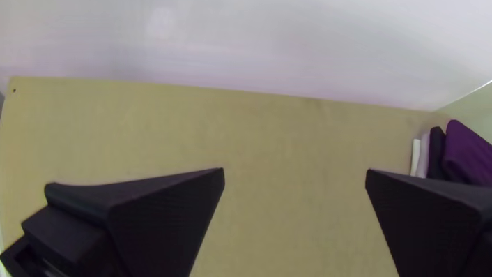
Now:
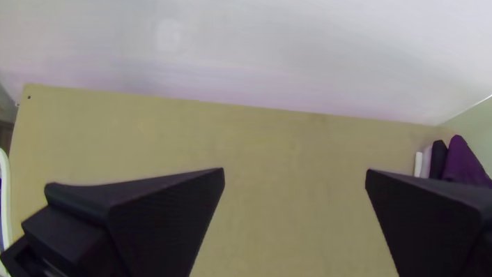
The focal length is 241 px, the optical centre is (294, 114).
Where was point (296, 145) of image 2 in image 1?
[292, 133]
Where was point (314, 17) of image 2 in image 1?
[309, 0]
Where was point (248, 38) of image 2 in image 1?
[240, 23]
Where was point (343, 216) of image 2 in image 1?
[342, 206]
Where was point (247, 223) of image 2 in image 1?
[242, 216]
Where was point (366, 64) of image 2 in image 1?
[363, 49]
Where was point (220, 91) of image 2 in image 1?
[213, 79]
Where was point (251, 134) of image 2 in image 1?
[245, 123]
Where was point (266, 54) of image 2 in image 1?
[260, 40]
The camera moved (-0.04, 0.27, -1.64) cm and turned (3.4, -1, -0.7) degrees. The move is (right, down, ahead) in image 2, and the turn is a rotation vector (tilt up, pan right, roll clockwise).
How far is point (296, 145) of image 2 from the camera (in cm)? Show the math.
Match in image 1: (292, 133)
Lens distortion: small
Corrected for the turn = (292, 133) rotated by (-3.4, 1, 0.7) degrees = (296, 147)
Disparity in y = 147 - 145 = 2 px, too small to triangulate
Depth by eye ≈ 43.1 cm
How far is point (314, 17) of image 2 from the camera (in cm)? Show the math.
Match in image 1: (309, 0)
Lens distortion: too large to triangulate
Depth by eye ≈ 41.0 cm
